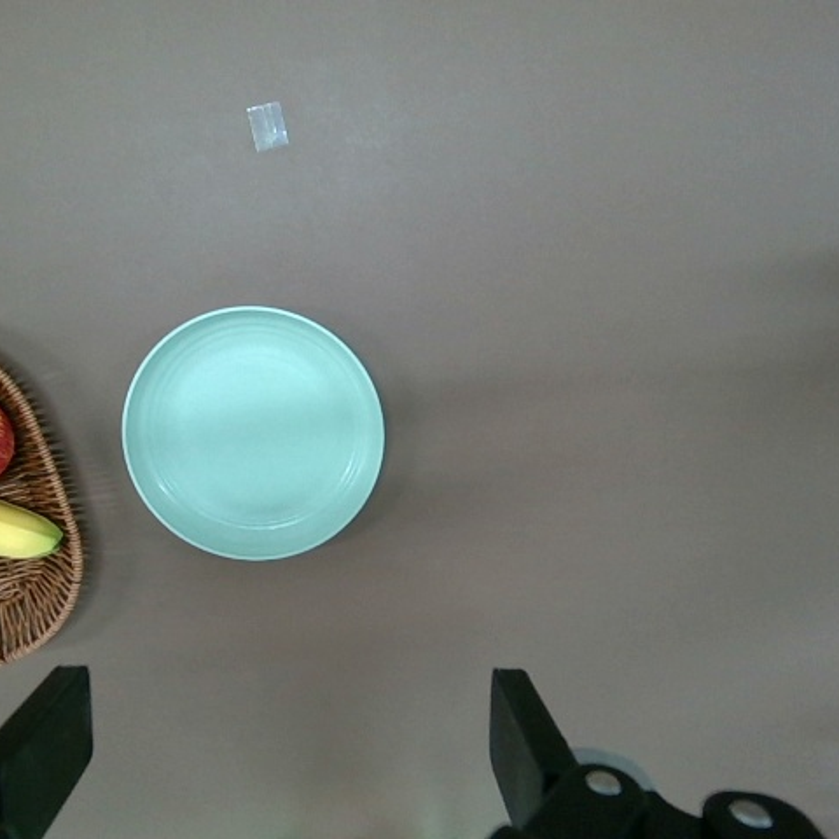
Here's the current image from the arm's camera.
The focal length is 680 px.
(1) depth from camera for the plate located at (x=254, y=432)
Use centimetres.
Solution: 53.2 centimetres.
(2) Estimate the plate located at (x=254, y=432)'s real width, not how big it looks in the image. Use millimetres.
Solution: roughly 198 millimetres
